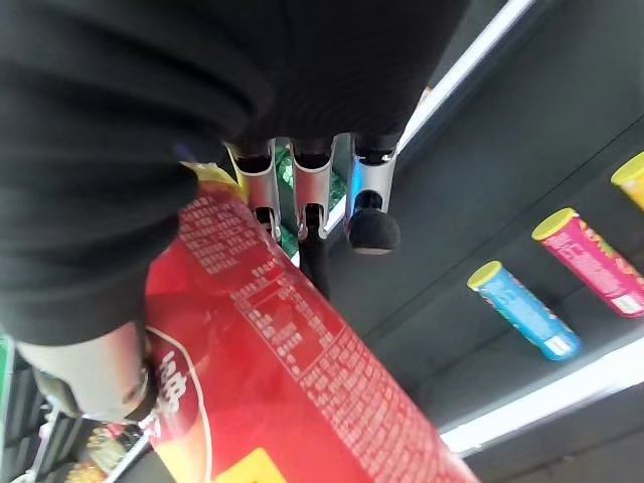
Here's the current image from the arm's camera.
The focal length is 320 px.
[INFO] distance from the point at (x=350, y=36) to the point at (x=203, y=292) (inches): 2.7
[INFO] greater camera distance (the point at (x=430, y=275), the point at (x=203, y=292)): point at (x=430, y=275)
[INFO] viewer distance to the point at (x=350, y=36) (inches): 2.1
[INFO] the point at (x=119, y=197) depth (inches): 2.0
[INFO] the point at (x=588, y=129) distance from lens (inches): 18.1
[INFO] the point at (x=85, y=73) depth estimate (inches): 1.6
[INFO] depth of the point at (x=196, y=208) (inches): 4.0
